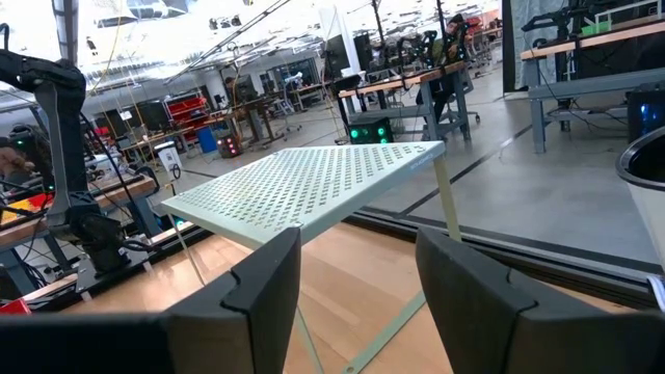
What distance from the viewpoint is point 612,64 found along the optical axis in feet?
7.810

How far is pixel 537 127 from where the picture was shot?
2898 millimetres

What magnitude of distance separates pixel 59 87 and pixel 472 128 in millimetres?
4087

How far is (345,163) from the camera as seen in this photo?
15.20 inches

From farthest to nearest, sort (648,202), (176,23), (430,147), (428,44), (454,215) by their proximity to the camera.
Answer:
1. (176,23)
2. (428,44)
3. (454,215)
4. (430,147)
5. (648,202)

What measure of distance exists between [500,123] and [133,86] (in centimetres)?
450.6

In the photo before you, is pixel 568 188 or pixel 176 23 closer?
pixel 568 188

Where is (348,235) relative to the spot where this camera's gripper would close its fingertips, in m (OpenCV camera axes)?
(0.018, 0.064, 0.452)

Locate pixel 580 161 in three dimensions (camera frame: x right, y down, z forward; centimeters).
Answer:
(186.0, -17.8, 249.2)

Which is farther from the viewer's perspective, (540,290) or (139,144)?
(139,144)

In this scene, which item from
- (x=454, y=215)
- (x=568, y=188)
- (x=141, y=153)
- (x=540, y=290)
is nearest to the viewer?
(x=540, y=290)

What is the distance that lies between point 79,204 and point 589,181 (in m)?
2.663

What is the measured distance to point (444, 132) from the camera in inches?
140.61

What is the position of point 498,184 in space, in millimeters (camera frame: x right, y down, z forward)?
(1247, -8, 2505)

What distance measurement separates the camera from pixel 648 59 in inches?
85.99

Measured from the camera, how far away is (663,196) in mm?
143

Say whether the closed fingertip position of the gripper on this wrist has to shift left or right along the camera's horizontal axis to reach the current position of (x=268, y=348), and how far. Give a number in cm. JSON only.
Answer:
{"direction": "left", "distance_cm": 2.3}

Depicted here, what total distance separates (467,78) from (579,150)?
1.362m

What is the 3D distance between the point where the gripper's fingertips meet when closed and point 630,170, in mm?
151

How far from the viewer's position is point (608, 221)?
68.87 inches

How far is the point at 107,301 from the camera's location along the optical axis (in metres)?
0.577

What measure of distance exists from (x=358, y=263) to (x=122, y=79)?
4.671 metres

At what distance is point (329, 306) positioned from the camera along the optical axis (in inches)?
15.80

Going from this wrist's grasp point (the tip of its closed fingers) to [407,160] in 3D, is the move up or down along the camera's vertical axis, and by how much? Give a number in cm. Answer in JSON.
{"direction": "up", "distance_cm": 4.3}

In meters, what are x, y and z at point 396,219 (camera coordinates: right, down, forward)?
(0.103, 0.054, 0.533)

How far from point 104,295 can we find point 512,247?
667 millimetres

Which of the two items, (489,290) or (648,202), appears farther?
(648,202)
